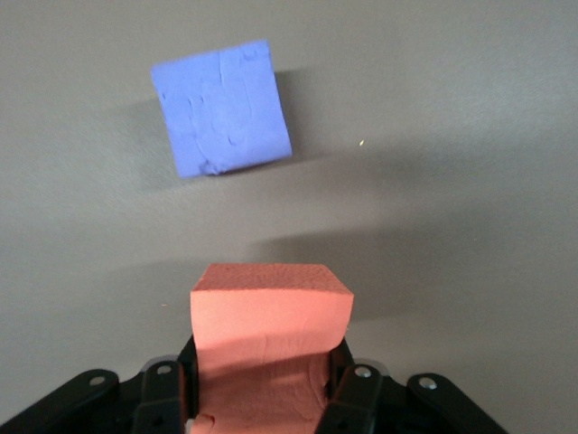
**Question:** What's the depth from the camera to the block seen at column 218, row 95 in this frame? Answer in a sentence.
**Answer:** The depth is 18.1 cm.

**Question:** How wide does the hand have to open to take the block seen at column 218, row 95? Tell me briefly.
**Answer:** 6.0 cm, roughly.

